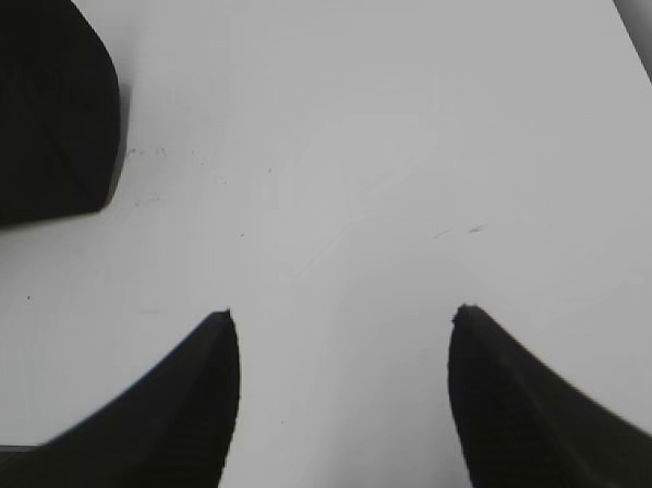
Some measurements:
[request] lateral offset of the bag @ x=48, y=109 from the gripper fingers in inches?
[reply] Left 7 in.
[request] Is the gripper going to be short of the bag @ x=48, y=109 even after moving 6 in in the direction it points? Answer yes or no.
[reply] Yes.
